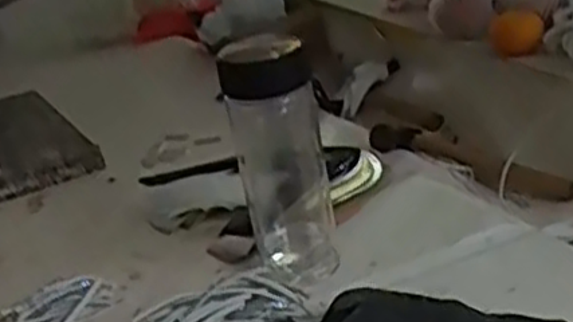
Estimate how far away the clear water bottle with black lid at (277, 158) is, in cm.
80.9
